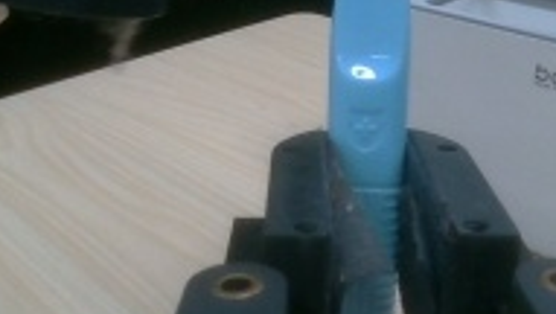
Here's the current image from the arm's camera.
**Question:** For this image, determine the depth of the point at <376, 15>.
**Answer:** Maybe 8.0 centimeters.

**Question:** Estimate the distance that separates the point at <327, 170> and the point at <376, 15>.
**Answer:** Approximately 2.1 centimeters.

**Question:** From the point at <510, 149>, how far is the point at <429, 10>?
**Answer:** It's about 7.5 centimeters.

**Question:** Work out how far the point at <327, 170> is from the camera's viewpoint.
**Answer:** About 8.0 centimeters from the camera.

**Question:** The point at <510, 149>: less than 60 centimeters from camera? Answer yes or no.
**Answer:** Yes

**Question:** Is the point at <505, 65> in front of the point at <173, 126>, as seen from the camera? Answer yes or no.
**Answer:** Yes

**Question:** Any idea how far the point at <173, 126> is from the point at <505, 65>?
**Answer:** It's about 24.0 centimeters.

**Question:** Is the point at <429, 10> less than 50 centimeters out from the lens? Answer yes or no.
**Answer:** Yes

